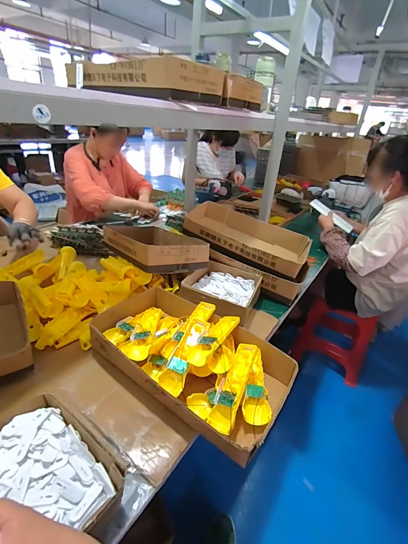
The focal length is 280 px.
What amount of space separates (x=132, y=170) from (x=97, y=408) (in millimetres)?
1428

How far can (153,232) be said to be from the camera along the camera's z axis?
3.804ft

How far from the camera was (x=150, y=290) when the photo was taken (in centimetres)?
77.5

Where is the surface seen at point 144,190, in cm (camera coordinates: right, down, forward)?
(-34.8, -47.7, 164.5)

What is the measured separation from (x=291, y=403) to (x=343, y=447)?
27.6 centimetres

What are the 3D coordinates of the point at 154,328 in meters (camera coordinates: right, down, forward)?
(-0.114, 0.128, 0.648)

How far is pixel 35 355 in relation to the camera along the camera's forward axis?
24.38 inches

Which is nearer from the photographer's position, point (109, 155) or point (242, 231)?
point (242, 231)

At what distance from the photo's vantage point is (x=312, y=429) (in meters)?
1.332

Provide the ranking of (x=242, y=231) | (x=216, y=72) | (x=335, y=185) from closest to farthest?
(x=216, y=72) < (x=242, y=231) < (x=335, y=185)

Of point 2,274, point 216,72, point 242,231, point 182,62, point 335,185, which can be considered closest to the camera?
point 182,62

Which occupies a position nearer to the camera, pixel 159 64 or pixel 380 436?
pixel 159 64

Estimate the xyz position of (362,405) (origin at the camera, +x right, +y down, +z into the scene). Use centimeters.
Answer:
(80.5, 67.7, 143.2)

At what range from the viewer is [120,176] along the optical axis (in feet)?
5.259

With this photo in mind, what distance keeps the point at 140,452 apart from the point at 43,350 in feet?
1.062

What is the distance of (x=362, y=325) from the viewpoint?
1.426 metres

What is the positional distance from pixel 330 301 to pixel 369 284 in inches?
11.44

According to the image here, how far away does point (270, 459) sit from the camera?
1.182 m

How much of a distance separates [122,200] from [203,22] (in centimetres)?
82.8

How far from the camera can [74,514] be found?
0.370 m

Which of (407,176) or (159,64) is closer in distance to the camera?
(159,64)

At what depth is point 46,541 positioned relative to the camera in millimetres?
263

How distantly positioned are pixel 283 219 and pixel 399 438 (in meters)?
1.204
